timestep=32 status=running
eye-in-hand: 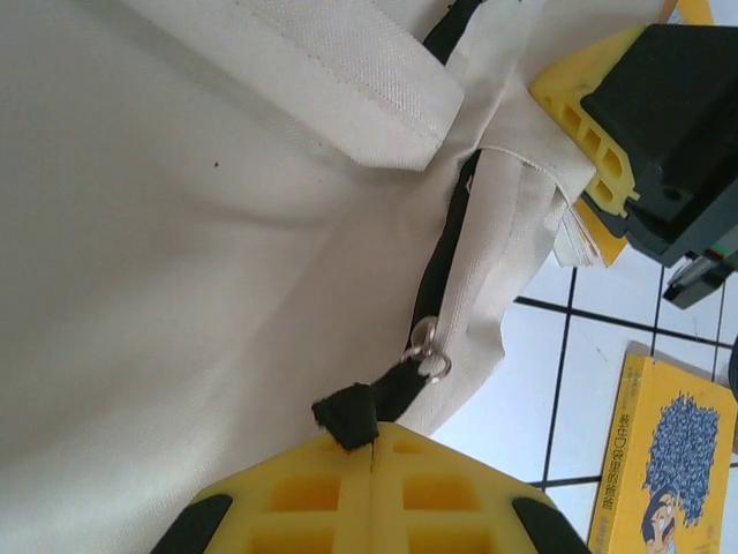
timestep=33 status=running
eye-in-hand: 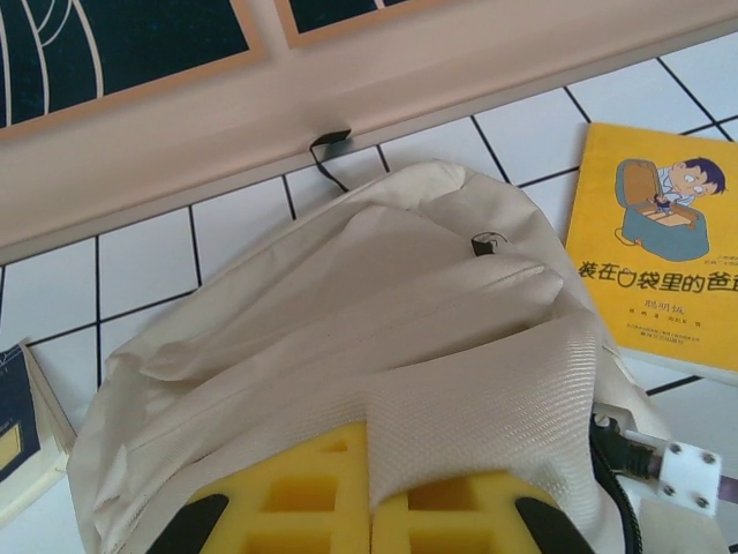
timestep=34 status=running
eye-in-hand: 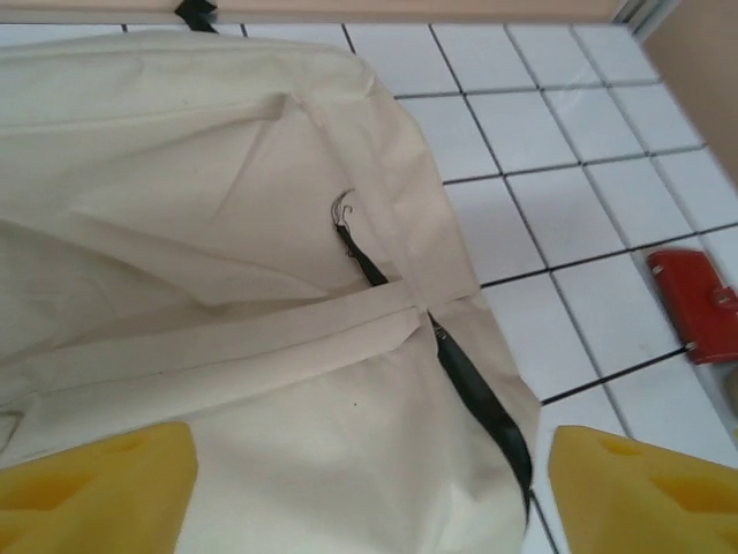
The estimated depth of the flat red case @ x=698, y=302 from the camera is 406 millimeters.
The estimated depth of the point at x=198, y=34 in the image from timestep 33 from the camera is 356 millimeters.
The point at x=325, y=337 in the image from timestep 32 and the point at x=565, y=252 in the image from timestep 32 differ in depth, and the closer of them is the point at x=325, y=337 in the image from timestep 32.
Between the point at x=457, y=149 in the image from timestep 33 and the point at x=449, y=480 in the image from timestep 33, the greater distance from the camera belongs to the point at x=457, y=149 in the image from timestep 33.
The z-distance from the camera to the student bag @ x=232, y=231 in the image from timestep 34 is 268 millimeters.
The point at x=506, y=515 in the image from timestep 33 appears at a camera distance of 60 millimeters.
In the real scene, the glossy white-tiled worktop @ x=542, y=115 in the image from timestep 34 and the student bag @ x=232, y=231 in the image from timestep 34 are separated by 367 millimeters, point to point.
